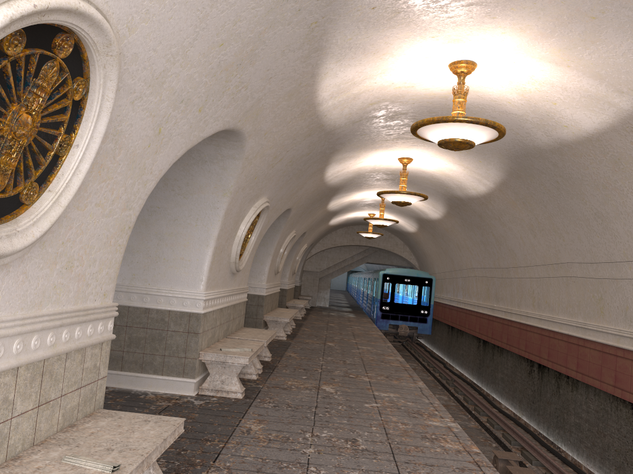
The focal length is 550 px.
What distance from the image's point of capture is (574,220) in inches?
329

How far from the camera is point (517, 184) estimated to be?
9.35 metres

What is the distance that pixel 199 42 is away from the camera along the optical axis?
3367 millimetres

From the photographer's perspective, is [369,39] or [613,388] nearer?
[369,39]

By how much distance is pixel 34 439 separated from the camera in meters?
2.97

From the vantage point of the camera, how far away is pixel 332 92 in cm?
610

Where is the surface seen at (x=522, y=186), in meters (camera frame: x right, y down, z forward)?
(3.47, -0.86, 9.25)

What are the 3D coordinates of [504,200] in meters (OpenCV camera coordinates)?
(3.58, -0.69, 10.47)

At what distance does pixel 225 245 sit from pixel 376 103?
2.70 metres

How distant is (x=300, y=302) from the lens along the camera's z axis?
19.5m

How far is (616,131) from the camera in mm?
6012

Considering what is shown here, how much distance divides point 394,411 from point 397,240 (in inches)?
737

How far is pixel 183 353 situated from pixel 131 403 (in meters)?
0.85

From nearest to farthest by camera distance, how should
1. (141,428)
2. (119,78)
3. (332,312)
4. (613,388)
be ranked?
(119,78) → (141,428) → (613,388) → (332,312)

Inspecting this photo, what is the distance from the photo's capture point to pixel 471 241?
1442 centimetres

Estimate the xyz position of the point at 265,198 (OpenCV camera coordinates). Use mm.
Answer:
(-760, -576, 8172)

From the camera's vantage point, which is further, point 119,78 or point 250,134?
point 250,134

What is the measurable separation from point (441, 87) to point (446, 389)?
984 cm

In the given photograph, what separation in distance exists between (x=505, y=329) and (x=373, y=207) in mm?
7006

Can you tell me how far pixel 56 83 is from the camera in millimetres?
2397

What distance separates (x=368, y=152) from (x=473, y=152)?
6.16 feet

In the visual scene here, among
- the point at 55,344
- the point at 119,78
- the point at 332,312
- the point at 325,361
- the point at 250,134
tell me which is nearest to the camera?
the point at 119,78
